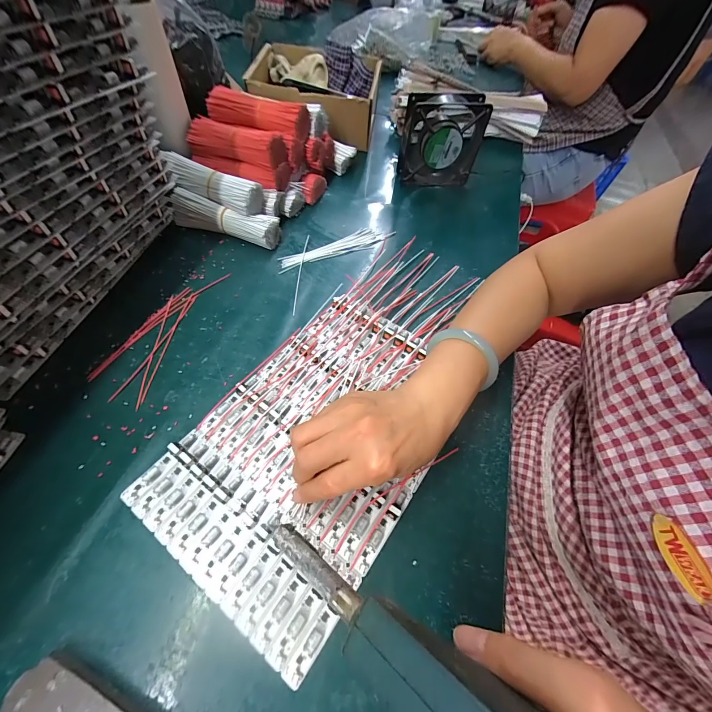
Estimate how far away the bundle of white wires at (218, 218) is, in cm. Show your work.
Endpoints: (169, 202), (280, 236)
Physical span ≈ 15.6 cm
Apparent span = √((280 − 169)² + (236 − 202)²) = 116 px
Focal length ≈ 320 px
Depth = focal length × physical span ÷ apparent span = 320 × 15.6 ÷ 116 = 43.0 cm
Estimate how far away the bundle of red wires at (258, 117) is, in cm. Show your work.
Endpoints: (206, 101), (310, 125)
Physical span ≈ 14.7 cm
Apparent span = √((310 − 206)² + (125 − 101)²) = 107 px
Depth = focal length × physical span ÷ apparent span = 320 × 14.7 ÷ 107 = 44.0 cm
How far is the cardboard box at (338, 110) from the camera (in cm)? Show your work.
Endpoints: (242, 79), (376, 103)
Physical span ≈ 24.2 cm
Apparent span = √((376 − 242)² + (103 − 79)²) = 136 px
Depth = focal length × physical span ÷ apparent span = 320 × 24.2 ÷ 136 = 56.9 cm
